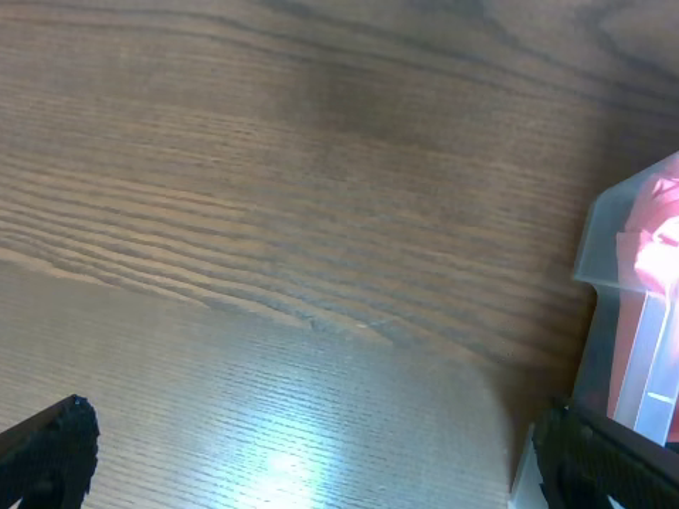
Depth estimate for the spot at pixel [295, 172], please.
338 mm

What depth does the camera see the spot at pixel [570, 70] at?
337 mm

Please report the distance between the lens and the spot at pixel [591, 372].
325 mm

How far off is the spot at pixel [282, 126] from whoever took this picture?
340 mm

What's the range from the camera to the spot at pixel [156, 231]?
339 mm

Tell me the distance from the viewpoint to the spot at pixel [421, 196].
336 mm

please estimate depth for the spot at pixel [489, 294]
331 mm

